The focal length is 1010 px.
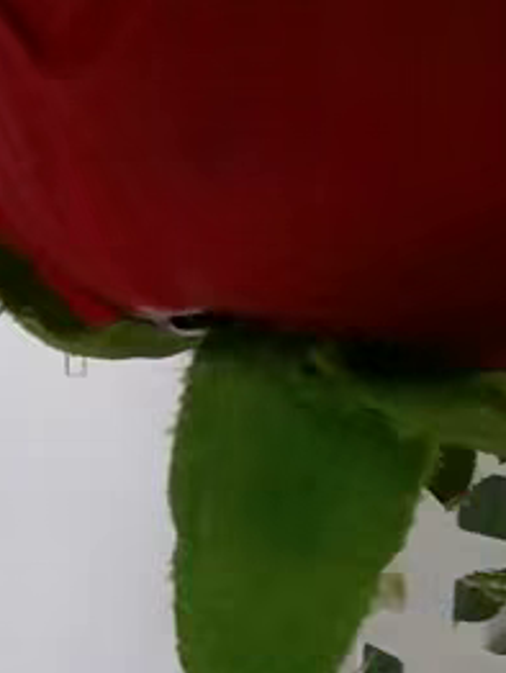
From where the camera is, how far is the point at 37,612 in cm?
24.7

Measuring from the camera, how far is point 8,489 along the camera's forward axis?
0.807 ft

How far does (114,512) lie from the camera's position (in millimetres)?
255

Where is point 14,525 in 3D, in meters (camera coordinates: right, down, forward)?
(-0.060, 0.047, 0.246)

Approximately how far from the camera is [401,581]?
0.257 metres

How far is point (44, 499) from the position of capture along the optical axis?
0.817 feet

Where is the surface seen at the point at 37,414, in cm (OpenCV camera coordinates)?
(-5.4, 2.0, 24.9)

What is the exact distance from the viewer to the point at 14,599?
245mm

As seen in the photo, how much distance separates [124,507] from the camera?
256mm

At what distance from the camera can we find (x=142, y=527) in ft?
0.845

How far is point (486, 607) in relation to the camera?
22.4 centimetres
